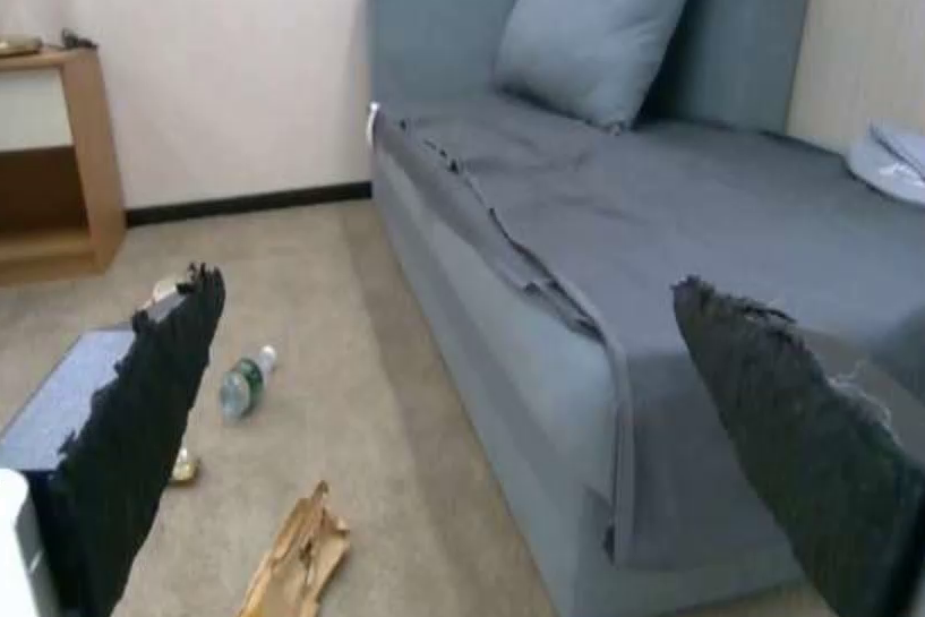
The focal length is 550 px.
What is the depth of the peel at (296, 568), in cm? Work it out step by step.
Actual size ≈ 8.6 cm
Opposite edges: (265, 555), (328, 583)
Apparent size = √((328 − 265)² + (583 − 555)²) = 69 px
Distance from the camera = focal length × actual size / apparent size = 550 × 8.6 / 69 = 68.6 cm
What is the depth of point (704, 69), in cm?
122.0
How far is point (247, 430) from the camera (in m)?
0.983
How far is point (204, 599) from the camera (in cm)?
71.6
